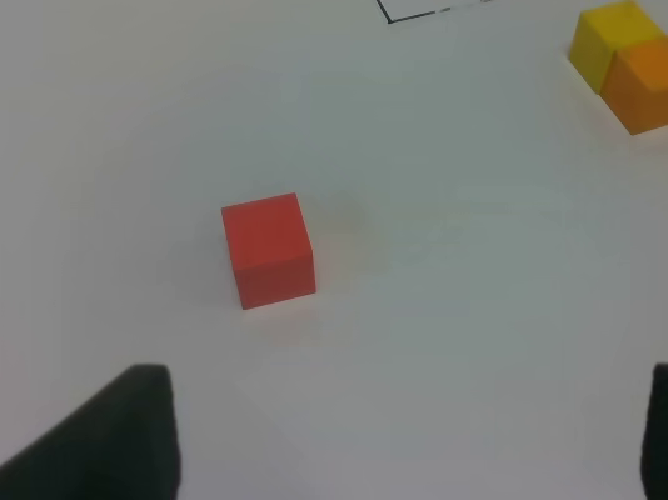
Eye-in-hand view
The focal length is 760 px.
> After img = np.flipud(img), which side of the yellow block seen at 611,28 is the red block seen at 267,231 on, right or left?
left
> Counting items across the picture from one side, which side, left or right, should you count from for the yellow block seen at 611,28 to be counted before the red block seen at 267,231?
right
